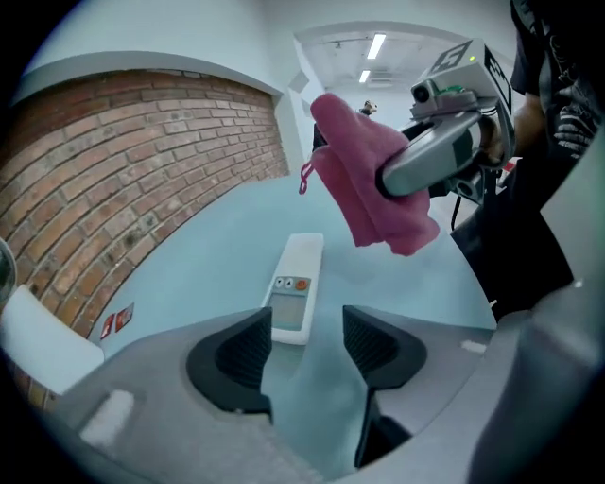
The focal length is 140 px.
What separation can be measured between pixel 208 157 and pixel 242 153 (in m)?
0.277

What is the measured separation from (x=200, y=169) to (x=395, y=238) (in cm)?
75.4

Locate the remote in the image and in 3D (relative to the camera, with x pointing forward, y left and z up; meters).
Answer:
(295,291), at (0.152, 0.011, -0.058)

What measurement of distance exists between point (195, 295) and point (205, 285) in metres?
0.024

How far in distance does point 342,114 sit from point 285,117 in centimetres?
154.2

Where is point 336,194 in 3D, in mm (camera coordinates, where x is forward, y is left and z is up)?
(120, -27, 39)

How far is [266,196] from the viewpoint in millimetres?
477

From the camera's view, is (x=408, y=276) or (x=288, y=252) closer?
(x=408, y=276)

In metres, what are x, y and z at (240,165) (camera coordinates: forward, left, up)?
(0.770, 0.394, 0.444)

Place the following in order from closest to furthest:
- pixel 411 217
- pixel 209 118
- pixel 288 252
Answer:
pixel 411 217, pixel 288 252, pixel 209 118

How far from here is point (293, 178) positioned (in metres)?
0.602

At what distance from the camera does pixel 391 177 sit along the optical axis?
96mm

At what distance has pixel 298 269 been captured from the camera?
0.176 m

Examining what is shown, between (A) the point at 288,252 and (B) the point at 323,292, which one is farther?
(A) the point at 288,252

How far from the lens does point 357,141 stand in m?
0.096

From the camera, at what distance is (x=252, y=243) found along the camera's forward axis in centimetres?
26.7

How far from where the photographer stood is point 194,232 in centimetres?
37.6

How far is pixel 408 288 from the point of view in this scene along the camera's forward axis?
140 millimetres
